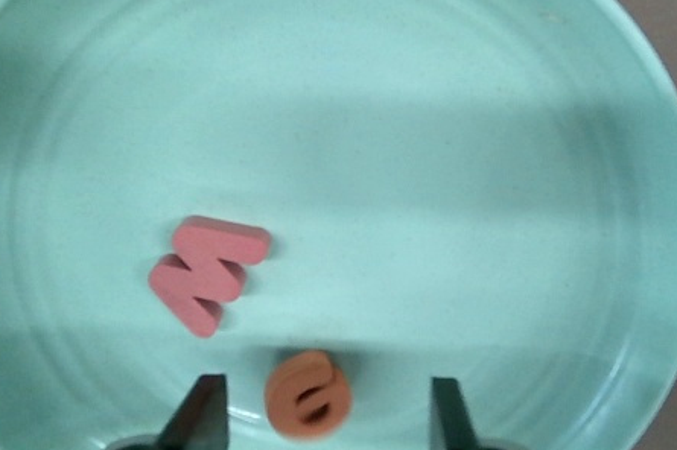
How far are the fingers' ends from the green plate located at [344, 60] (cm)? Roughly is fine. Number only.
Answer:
10
